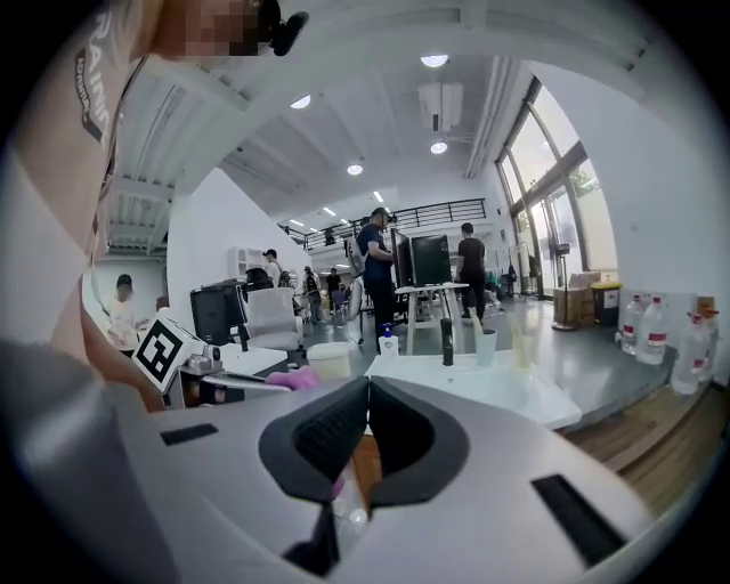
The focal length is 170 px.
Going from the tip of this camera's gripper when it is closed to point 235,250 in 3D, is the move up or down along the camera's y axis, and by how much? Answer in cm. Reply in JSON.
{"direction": "up", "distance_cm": 90.2}

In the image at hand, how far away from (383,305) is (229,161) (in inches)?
282.98

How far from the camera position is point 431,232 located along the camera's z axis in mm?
5838

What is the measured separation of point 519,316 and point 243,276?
5.314 m

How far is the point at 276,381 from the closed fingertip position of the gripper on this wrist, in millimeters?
147

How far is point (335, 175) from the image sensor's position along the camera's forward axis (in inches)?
242.82

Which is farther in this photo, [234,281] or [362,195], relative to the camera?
[362,195]

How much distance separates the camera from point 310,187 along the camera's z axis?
6581 millimetres

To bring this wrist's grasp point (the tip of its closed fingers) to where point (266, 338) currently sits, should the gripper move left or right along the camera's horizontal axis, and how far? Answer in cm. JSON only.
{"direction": "left", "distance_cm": 91.3}

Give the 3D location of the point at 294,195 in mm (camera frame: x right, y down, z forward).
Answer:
(-3406, -4444, 6840)

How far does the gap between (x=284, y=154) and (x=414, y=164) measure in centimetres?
476.6

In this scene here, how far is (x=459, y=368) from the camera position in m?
0.546

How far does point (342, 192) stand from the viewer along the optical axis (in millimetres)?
6467

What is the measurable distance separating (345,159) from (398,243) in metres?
6.334

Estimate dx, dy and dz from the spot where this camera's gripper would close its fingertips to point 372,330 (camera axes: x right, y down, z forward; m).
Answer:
(0.055, 0.641, 3.077)

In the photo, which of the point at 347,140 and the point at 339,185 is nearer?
the point at 347,140

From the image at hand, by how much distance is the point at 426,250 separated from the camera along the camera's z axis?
62.52 inches

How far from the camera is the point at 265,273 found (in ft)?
5.691

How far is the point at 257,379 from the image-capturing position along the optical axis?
204 millimetres

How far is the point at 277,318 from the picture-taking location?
5.230ft

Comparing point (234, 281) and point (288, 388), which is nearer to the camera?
point (288, 388)

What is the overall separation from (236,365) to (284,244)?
445.0 cm

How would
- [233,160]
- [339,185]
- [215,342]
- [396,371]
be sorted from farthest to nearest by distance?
[339,185] > [233,160] > [215,342] > [396,371]

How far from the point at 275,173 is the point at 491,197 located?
8049 mm

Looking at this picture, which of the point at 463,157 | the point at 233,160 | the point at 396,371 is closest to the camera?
the point at 396,371

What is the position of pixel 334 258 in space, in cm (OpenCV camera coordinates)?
(-149.9, -149.6, 718.0)

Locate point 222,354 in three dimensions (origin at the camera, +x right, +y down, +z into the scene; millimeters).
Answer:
(-971, 403, 898)
